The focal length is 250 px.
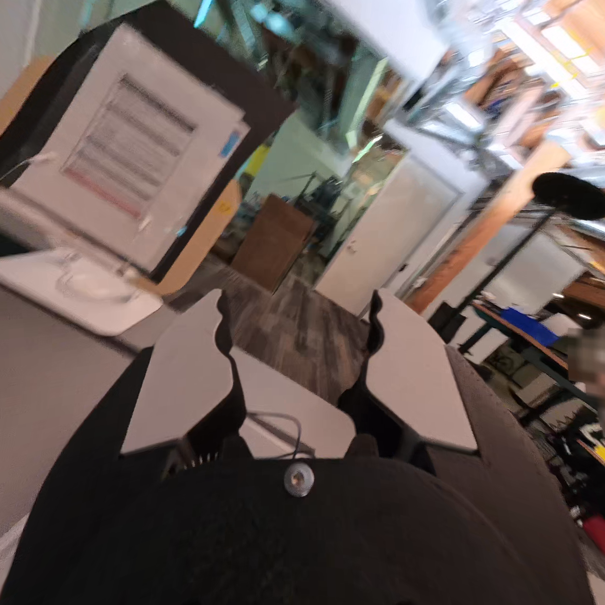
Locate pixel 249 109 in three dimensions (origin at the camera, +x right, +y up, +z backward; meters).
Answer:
(-0.090, 0.331, -0.434)

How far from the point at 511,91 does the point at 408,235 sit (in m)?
1.807

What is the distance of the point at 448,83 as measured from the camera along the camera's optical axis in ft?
7.297

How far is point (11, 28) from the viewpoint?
2.033 m

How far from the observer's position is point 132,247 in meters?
0.389

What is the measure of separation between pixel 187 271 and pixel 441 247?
4.807 metres

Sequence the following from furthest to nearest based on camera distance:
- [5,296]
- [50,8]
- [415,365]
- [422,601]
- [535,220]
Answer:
[535,220] > [50,8] > [5,296] > [415,365] > [422,601]

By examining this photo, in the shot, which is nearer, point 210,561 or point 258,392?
point 210,561

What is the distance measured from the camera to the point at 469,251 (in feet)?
8.490

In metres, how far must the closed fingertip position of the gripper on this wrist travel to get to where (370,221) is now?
4.005

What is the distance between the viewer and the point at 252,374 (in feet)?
1.899

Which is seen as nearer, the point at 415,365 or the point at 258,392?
the point at 415,365

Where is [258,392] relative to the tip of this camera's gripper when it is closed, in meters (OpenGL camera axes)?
(-0.092, -0.201, -0.400)

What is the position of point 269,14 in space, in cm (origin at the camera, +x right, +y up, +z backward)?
(-42.6, 372.6, -328.2)

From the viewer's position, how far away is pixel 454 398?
0.071 m

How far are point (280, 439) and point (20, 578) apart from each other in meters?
0.486

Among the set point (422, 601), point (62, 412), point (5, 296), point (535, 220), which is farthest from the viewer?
point (535, 220)

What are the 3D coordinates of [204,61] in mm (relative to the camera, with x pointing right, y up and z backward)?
(-162, 401, -422)

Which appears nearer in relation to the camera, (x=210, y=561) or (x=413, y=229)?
(x=210, y=561)

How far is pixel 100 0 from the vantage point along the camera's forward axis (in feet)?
9.047

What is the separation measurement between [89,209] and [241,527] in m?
0.488

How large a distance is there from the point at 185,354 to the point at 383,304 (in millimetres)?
80

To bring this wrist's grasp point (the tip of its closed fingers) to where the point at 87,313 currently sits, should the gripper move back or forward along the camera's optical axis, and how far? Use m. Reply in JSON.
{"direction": "forward", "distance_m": 0.302}

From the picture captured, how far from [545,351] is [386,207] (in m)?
2.725

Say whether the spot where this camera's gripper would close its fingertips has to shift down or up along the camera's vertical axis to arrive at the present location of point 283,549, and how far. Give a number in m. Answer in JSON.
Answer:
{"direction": "down", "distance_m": 0.047}

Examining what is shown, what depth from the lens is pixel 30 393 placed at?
12.29 inches

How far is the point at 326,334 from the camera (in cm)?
298.4
